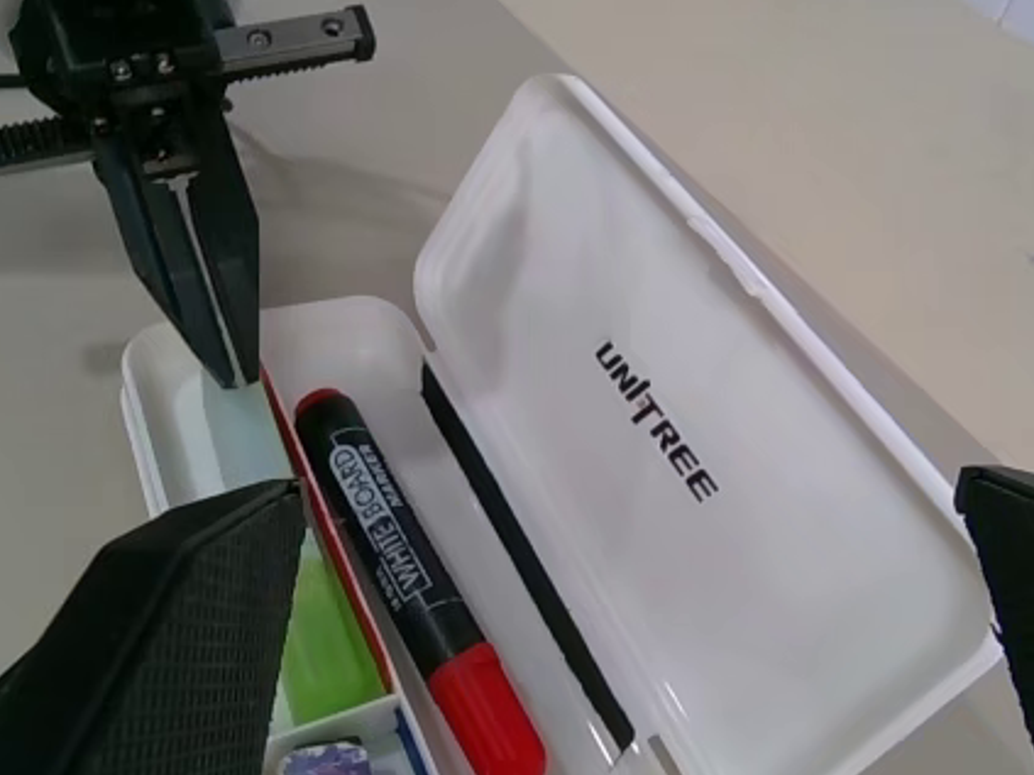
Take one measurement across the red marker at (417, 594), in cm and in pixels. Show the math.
Real span ≈ 1.7 cm
Opposite edges: (389, 610), (451, 577)
Span in pixels = sqrt((451 - 389)^2 + (610 - 577)^2) = 70 px
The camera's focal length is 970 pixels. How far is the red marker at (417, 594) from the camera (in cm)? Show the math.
Depth = focal length * real span / span in pixels = 970 * 1.7 / 70 = 23.6 cm
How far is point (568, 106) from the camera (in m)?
0.253
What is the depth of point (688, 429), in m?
0.223
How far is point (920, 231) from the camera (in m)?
0.426
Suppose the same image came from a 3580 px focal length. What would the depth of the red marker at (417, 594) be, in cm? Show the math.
Depth = focal length * real span / span in pixels = 3580 * 1.7 / 70 = 86.9 cm
